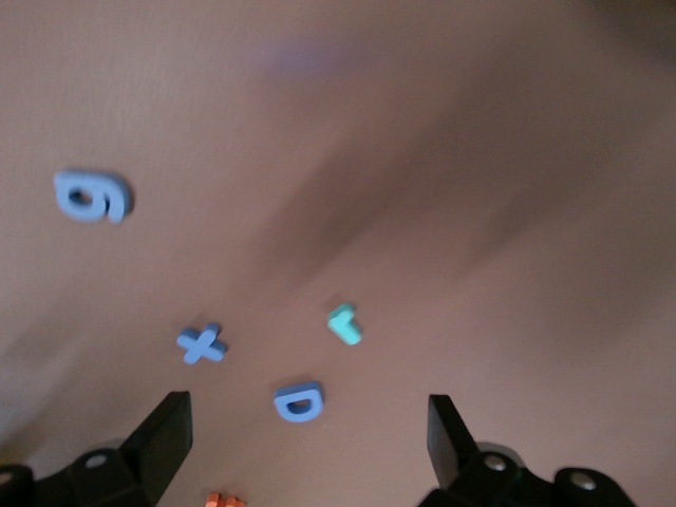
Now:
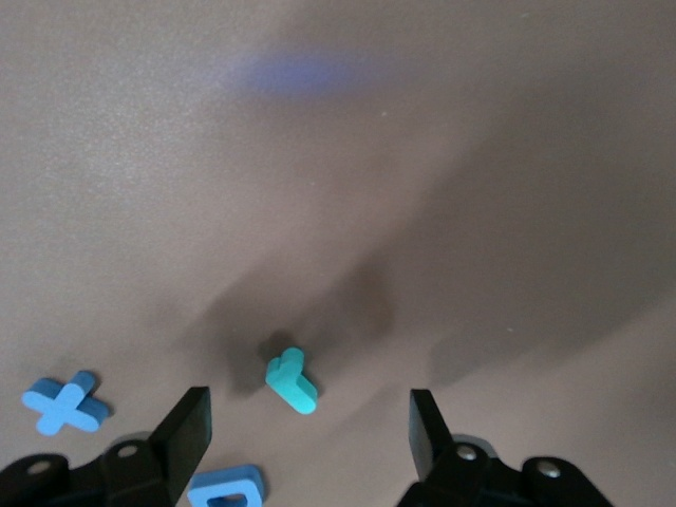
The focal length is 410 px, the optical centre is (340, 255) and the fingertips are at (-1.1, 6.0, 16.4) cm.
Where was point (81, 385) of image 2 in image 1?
[213, 330]
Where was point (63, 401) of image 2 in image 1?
[202, 341]
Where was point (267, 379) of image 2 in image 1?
[328, 324]
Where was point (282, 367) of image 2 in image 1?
[338, 315]
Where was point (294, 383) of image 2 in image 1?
[345, 325]
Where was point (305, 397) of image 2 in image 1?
[352, 333]
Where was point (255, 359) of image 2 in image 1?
[320, 311]
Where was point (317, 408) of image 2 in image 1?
[362, 339]
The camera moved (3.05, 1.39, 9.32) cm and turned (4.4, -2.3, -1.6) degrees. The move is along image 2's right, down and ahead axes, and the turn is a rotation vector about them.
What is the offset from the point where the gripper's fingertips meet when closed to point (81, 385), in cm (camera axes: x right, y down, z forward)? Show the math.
Match in image 1: (213, 330)
Lens distortion: small
Without the rotation = (213, 330) rotated by (-4.4, 2.3, 1.6) degrees = (226, 359)
Disparity in x = 226 - 81 = 145 px
Pixels from centre = 226 - 340 = -114 px
Depth = (focal length * move right - pixels from centre * move ahead) / disparity = (410 * 3.05 - (-114) * 9.32) / 145 = (1250.5 - (-1062.48)) / 145 = 2312.98 / 145 = 16.0 cm
Right of the camera ≈ -10.3 cm
Down from the camera ≈ 5.1 cm
From the fingertips = (right, down, depth) - fingertips = (-10.3, 5.1, 16.0) - (-1.1, 6.0, 16.4) = (-9.2, -0.9, -0.4) cm
Between the fingers? no
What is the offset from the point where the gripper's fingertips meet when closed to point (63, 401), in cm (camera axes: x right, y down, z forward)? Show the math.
Match in image 1: (202, 341)
Lens distortion: small
Without the rotation = (202, 341) rotated by (-4.4, 2.3, 1.6) degrees = (215, 369)
Disparity in x = 215 - 63 = 152 px
Pixels from centre = 215 - 340 = -125 px
Depth = (focal length * move right - pixels from centre * move ahead) / disparity = (410 * 3.05 - (-125) * 9.32) / 152 = (1250.5 - (-1165)) / 152 = 2415.5 / 152 = 15.9 cm
Right of the camera ≈ -10.9 cm
Down from the camera ≈ 5.8 cm
From the fingertips = (right, down, depth) - fingertips = (-10.9, 5.8, 15.9) - (-1.1, 6.0, 16.4) = (-9.8, -0.2, -0.5) cm
Between the fingers? no
